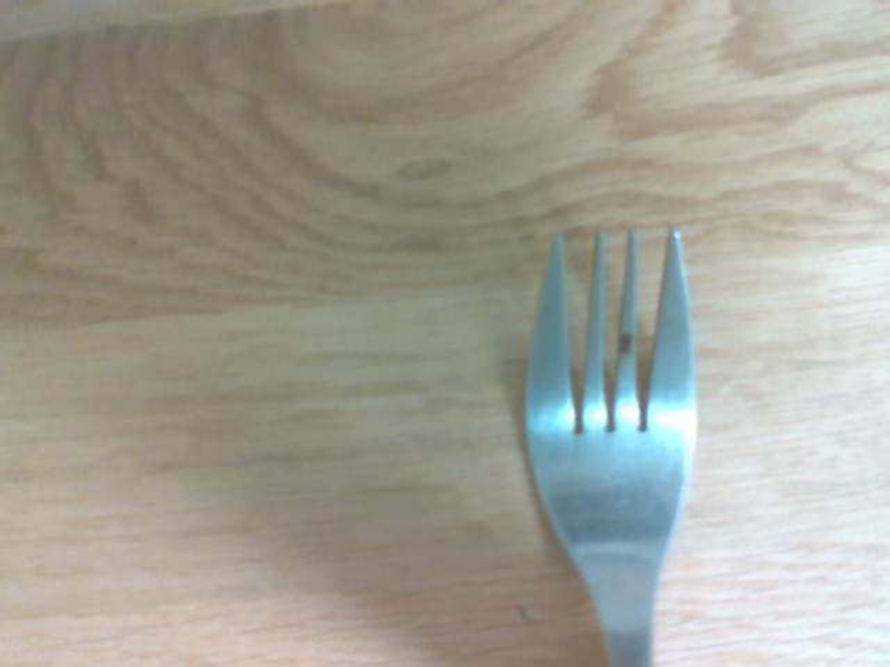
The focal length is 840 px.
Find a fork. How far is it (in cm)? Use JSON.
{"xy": [613, 443], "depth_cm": 14.2}
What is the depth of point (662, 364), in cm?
14.2
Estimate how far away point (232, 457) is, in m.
0.15
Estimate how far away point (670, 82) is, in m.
0.14
